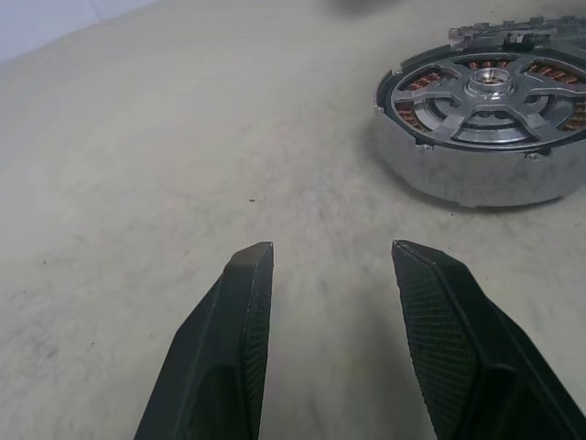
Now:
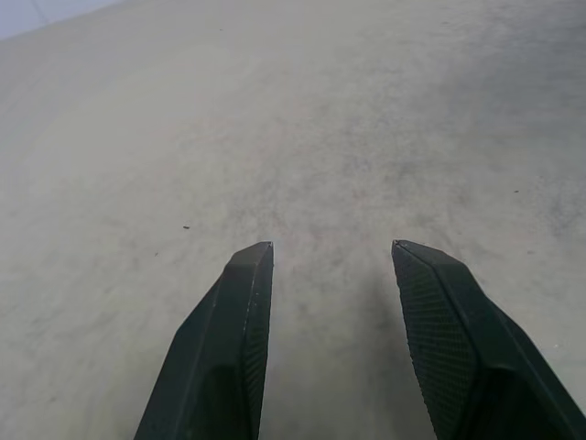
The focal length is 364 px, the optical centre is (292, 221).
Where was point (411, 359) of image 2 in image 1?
on the gripper
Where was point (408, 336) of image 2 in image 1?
on the gripper
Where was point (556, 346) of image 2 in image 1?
out of view
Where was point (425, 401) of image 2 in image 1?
on the gripper
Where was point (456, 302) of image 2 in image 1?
on the gripper
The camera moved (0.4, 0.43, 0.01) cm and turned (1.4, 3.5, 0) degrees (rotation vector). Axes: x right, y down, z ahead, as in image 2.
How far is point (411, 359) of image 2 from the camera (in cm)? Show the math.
Same point in image 1: it moves with the camera, so can't triangulate
Depth by eye: about 8.3 cm
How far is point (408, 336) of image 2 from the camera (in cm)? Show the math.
Same point in image 1: it moves with the camera, so can't triangulate
Depth by eye: about 9.0 cm
